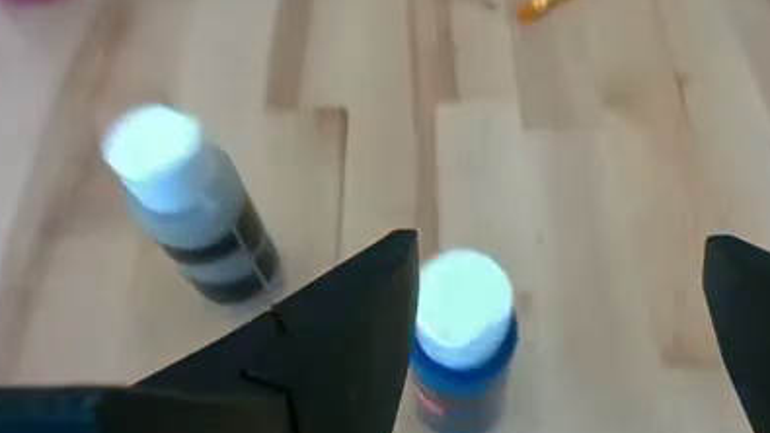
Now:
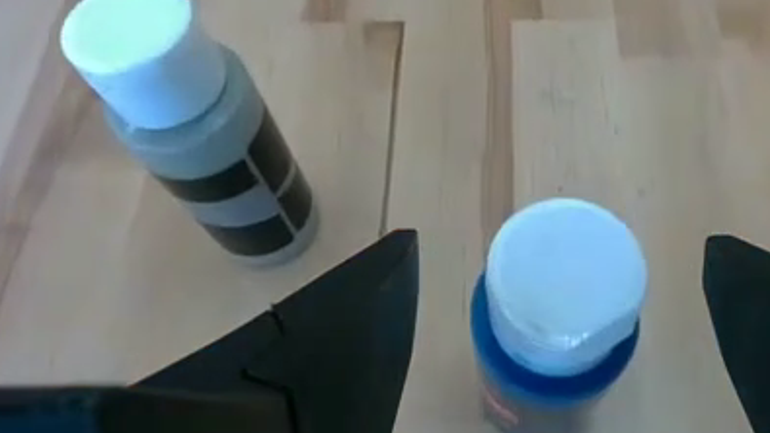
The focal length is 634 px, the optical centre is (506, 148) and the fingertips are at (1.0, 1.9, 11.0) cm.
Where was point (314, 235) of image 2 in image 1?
[280, 286]
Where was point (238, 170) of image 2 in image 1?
[228, 240]
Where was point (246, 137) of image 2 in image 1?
[234, 215]
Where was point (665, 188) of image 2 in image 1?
[558, 235]
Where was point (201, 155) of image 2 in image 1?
[201, 230]
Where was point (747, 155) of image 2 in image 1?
[621, 206]
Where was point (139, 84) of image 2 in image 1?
[159, 182]
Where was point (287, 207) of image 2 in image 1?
[261, 266]
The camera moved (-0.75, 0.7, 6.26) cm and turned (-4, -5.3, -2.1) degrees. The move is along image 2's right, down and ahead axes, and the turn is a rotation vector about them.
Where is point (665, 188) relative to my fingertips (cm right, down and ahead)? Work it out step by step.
Same point in image 1: (558, 235)
Lens distortion: small
Corrected for the turn = (558, 235) rotated by (4, 5.3, 2.1) degrees = (615, 194)
Parallax in x = 615 − 665 = -50 px
Pixels from centre = 615 − 506 = 109 px
Depth = (focal length × move right − pixels from centre × move ahead) / parallax = (634 × (-0.75) − 109 × 6.26) / (-50) = (-475.5 − 682.34) / (-50) = -1157.84 / (-50) = 23.2 cm
Right of the camera = (x − centre x) × depth / focal length = (665 − 506) × 23.2 / 634 = 5.8 cm
Down from the camera = (y − centre y) × depth / focal length = (188 − 148) × 23.2 / 634 = 1.5 cm
From the fingertips = (right, down, depth) − fingertips = (5.8, 1.5, 23.2) − (1.0, 1.9, 11.0) = (4.8, -0.4, 12.2) cm
Would closing now pinch that exact spot? no
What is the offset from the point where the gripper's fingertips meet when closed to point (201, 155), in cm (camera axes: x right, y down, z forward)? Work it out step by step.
Same point in image 1: (201, 230)
Lens distortion: small
Corrected for the turn = (201, 230) rotated by (4, 5.3, 2.1) degrees = (270, 173)
Parallax in x = 270 − 201 = 69 px
Pixels from centre = 270 − 506 = -236 px
Depth = (focal length × move right − pixels from centre × move ahead) / parallax = (634 × (-0.75) − (-236) × 6.26) / 69 = (-475.5 − (-1477.36)) / 69 = 1001.86 / 69 = 14.5 cm
Right of the camera = (x − centre x) × depth / focal length = (201 − 506) × 14.5 / 634 = -7.0 cm
Down from the camera = (y − centre y) × depth / focal length = (155 − 148) × 14.5 / 634 = 0.2 cm
From the fingertips = (right, down, depth) − fingertips = (-7.0, 0.2, 14.5) − (1.0, 1.9, 11.0) = (-8.0, -1.7, 3.5) cm
Would closing now pinch that exact spot? no
